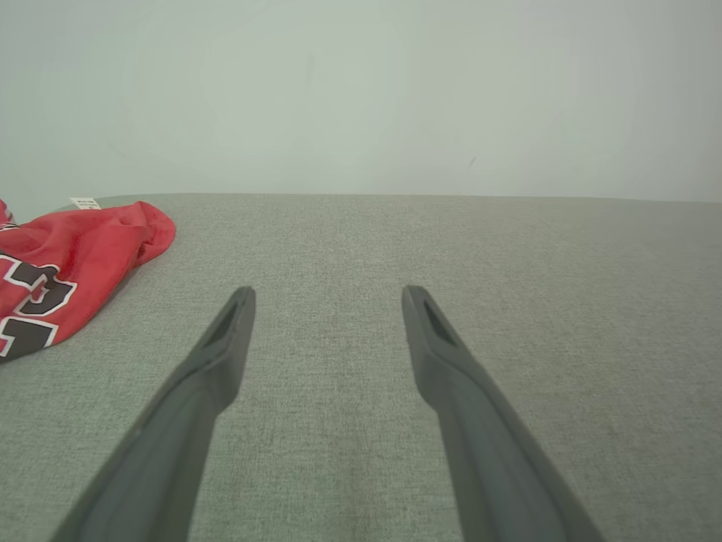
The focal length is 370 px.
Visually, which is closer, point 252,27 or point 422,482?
point 422,482

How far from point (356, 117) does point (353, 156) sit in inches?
2.36

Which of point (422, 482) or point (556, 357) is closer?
point (422, 482)

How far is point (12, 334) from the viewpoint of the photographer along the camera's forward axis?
0.639ft

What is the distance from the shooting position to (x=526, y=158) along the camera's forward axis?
63.8 cm

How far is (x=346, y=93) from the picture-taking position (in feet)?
1.847

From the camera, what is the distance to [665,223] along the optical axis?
425mm

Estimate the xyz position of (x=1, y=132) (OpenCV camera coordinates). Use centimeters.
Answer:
(-59.1, -23.3, 52.5)

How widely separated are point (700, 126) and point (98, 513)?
0.890m

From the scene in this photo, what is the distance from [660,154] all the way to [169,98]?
2.684 ft

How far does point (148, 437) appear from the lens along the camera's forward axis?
0.186ft

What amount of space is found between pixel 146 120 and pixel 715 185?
3.276 ft

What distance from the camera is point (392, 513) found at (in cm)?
15.7

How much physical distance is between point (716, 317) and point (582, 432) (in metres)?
0.174

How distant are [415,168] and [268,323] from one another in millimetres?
468

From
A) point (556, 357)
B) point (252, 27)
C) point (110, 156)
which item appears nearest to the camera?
point (556, 357)

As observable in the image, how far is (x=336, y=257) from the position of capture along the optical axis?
30.8 centimetres

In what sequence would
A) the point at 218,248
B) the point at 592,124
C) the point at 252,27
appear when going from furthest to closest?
the point at 592,124, the point at 252,27, the point at 218,248

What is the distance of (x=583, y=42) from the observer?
1.843 ft

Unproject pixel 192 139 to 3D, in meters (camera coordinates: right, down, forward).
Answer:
(-0.273, -0.215, 0.569)

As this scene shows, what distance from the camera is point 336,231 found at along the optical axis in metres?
0.352

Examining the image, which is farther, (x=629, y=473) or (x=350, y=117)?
(x=350, y=117)

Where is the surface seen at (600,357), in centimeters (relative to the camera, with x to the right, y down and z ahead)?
(15.0, 5.4, 23.7)
